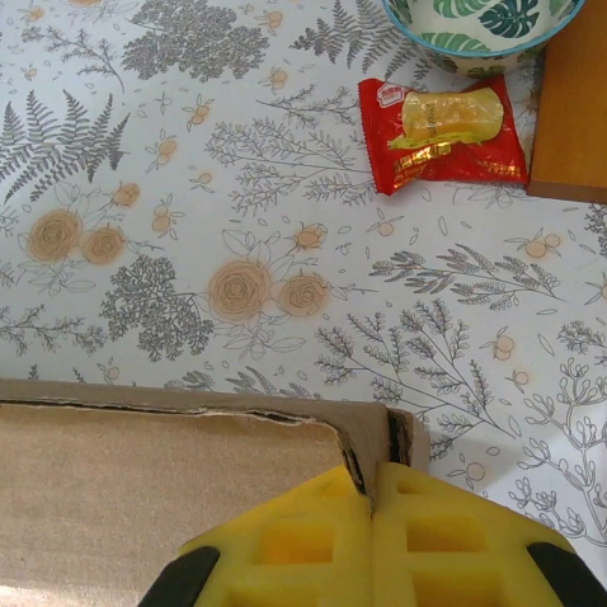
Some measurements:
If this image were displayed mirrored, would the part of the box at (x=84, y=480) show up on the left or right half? Right.
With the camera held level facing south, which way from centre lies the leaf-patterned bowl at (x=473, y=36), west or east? West.
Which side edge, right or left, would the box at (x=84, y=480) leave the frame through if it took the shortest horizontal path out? Left.
